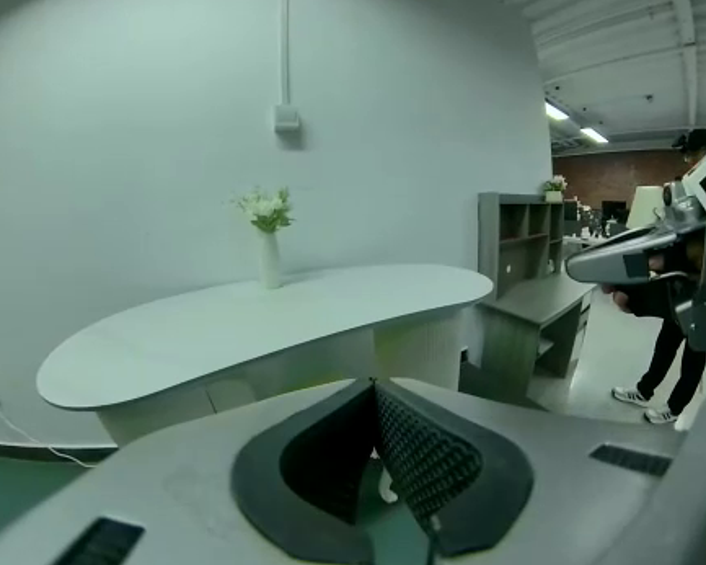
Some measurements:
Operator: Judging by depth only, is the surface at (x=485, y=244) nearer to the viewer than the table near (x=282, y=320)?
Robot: No.
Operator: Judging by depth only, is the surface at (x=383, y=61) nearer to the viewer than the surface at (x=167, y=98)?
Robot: No.
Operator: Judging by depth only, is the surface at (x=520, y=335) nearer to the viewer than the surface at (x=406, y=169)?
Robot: No.
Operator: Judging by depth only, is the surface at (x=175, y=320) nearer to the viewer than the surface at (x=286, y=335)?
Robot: No.
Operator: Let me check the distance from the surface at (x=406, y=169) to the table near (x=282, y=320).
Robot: 88.3 cm.
